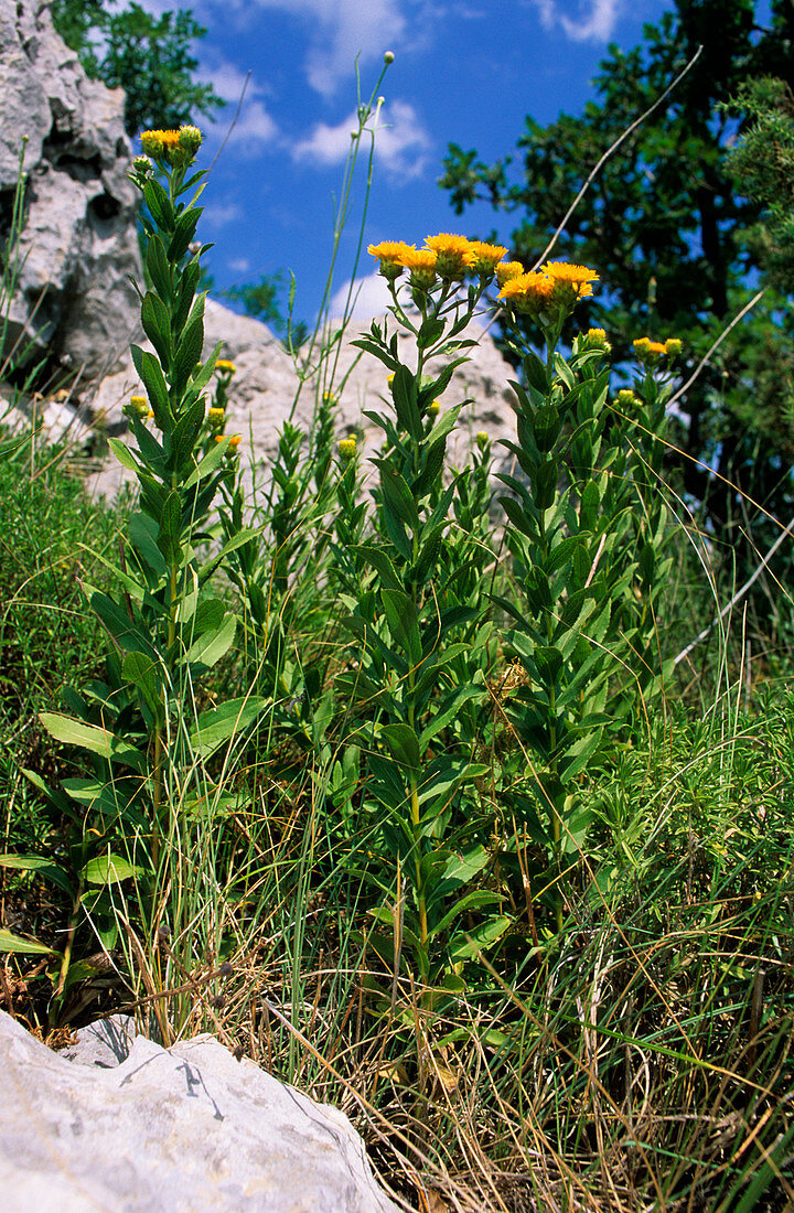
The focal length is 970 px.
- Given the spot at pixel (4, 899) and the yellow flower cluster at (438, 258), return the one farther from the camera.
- the spot at pixel (4, 899)
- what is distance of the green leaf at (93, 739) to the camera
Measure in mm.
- 514 mm
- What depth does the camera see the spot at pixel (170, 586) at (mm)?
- 512 mm
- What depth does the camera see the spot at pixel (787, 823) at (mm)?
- 534 mm
